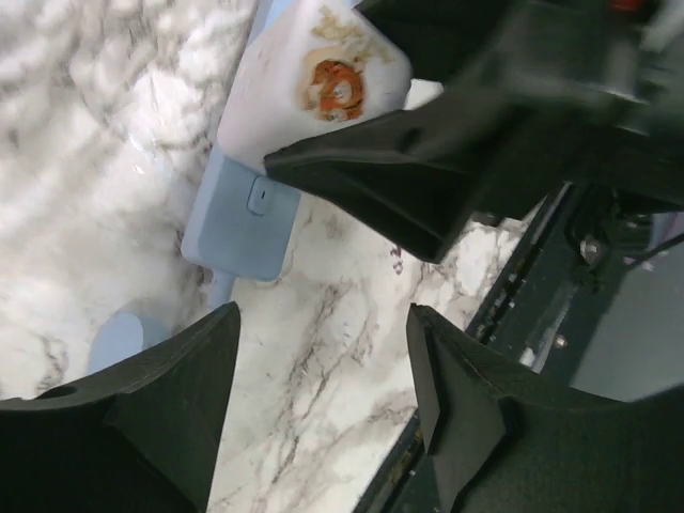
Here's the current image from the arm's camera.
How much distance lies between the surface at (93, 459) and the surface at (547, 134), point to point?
10 centimetres
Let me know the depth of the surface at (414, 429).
31 centimetres
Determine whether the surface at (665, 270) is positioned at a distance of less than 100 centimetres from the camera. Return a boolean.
true
